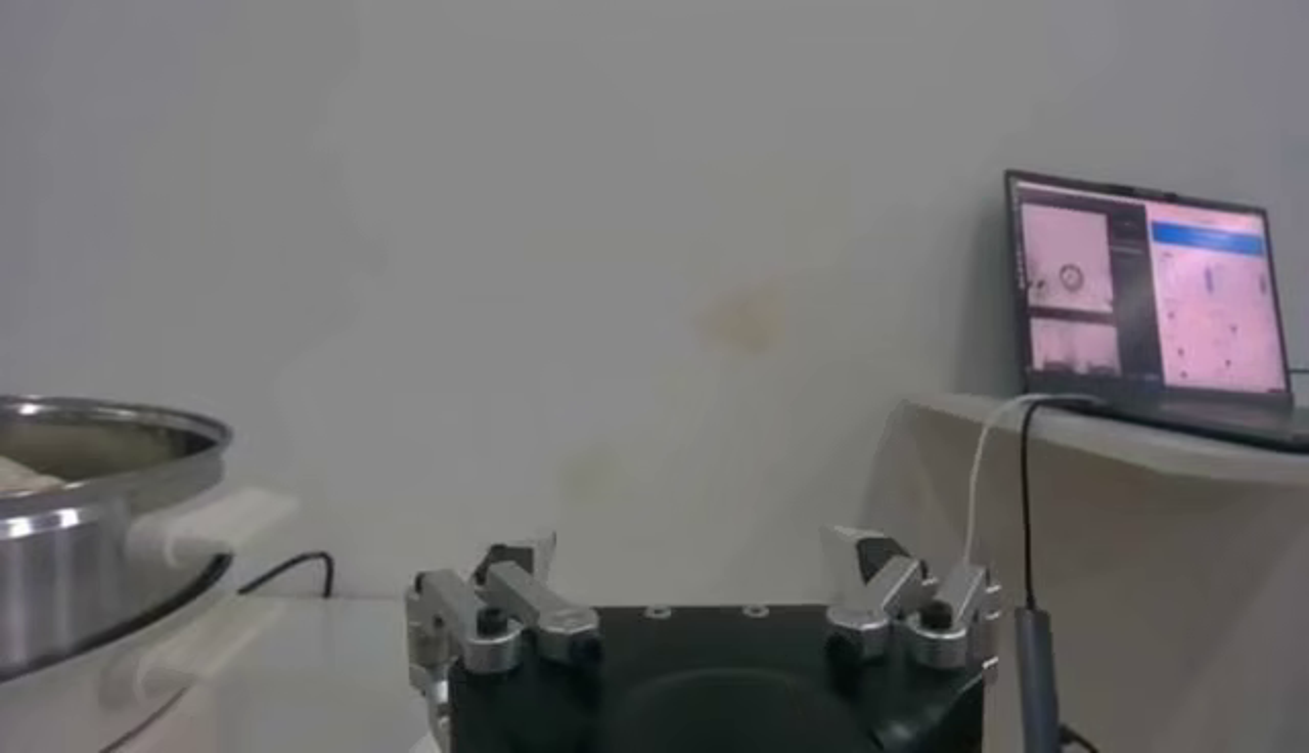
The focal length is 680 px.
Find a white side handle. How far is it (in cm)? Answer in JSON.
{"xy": [185, 535], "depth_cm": 30.8}
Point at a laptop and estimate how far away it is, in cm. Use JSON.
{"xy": [1142, 264], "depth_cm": 82.1}
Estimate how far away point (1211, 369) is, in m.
0.806
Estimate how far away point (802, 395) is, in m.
0.797
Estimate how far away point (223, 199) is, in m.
0.660
